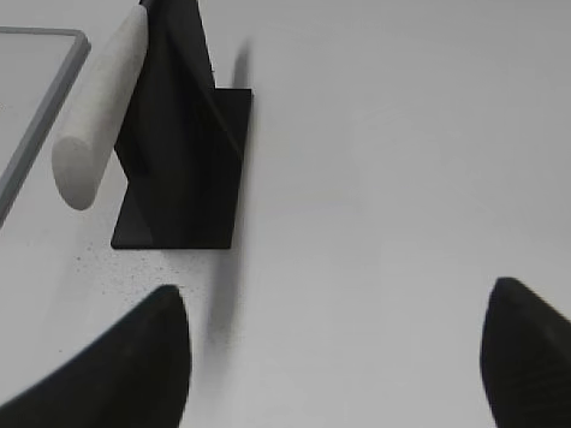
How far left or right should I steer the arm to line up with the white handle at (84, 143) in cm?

Left 10.4 cm.

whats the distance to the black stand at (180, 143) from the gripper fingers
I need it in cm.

28.2 cm.

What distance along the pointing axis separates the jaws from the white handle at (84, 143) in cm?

14.1 cm.

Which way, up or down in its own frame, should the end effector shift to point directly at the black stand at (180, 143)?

Down.

